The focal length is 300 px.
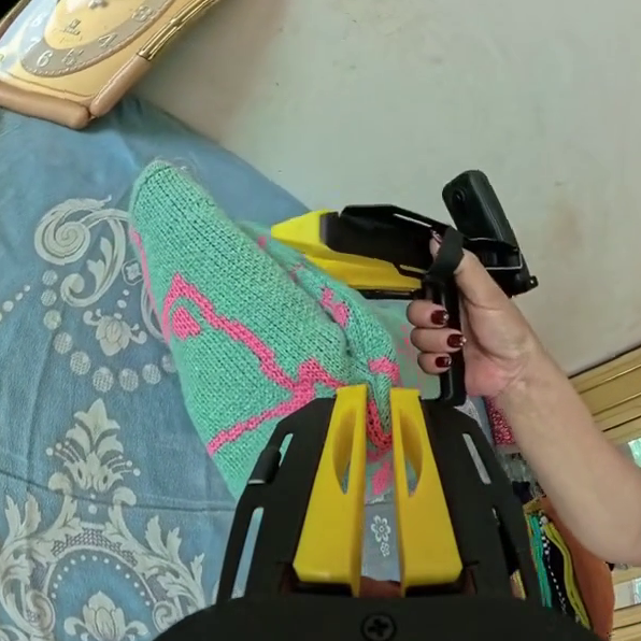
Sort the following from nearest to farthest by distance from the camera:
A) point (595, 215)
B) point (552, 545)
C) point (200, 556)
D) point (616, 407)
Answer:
point (200, 556) < point (552, 545) < point (595, 215) < point (616, 407)

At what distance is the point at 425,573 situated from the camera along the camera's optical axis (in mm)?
47

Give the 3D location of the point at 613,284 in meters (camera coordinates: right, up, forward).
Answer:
(1.061, 0.220, 0.794)

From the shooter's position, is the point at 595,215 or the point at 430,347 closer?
the point at 430,347

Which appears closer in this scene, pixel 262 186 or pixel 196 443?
pixel 196 443

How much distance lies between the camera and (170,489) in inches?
8.26

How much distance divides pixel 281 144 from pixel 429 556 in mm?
642

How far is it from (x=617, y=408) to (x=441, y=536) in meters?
1.821

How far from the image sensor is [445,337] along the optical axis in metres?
0.186

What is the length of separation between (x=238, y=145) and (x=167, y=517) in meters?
0.598

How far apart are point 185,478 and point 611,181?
40.85 inches

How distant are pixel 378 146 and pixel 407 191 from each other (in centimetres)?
12.3

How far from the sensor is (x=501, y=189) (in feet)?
1.983

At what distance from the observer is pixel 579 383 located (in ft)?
4.158

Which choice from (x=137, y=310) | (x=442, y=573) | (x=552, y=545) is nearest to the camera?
(x=442, y=573)

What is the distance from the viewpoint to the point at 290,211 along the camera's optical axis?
22.70 inches

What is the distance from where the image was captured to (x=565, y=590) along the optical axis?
0.343m

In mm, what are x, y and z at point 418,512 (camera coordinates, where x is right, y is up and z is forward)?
(24, -47, 62)

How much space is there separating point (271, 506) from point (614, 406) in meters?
1.853

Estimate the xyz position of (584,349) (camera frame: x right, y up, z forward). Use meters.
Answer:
(1.311, -0.061, 1.142)

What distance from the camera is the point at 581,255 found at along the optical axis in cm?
71.9

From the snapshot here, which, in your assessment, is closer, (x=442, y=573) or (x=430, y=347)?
(x=442, y=573)

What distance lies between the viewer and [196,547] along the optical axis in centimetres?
19.2
